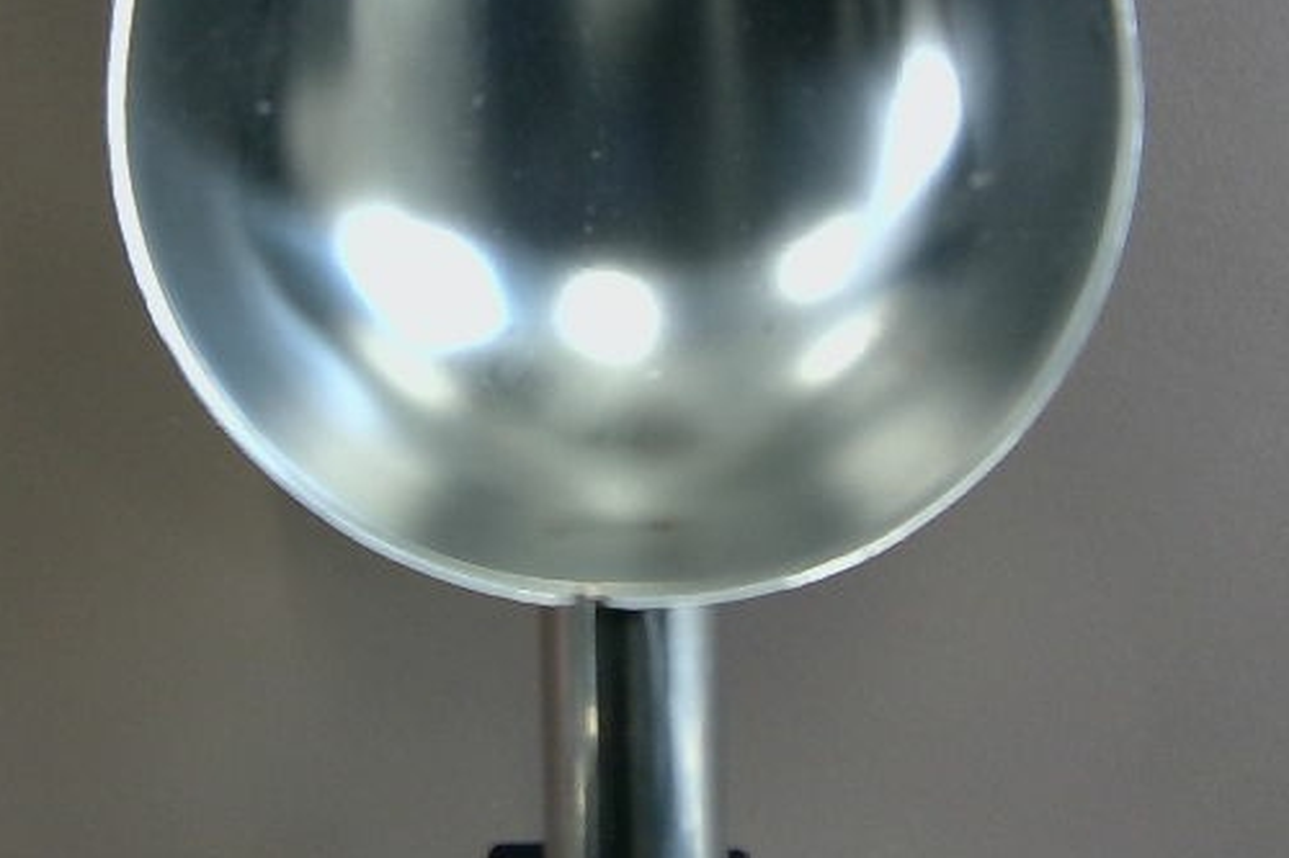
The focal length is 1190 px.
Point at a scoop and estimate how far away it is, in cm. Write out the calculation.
Position in the image: (630, 106)
Endpoints: (135, 267), (1112, 267)
Size in the image = 1112 - 135 = 977 px
True size ≈ 10.4 cm
Depth = focal length · true size / size in the image = 1190 · 10.4 / 977 = 12.7 cm
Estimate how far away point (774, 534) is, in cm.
12.0
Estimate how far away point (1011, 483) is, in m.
0.182
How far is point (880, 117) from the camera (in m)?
0.133
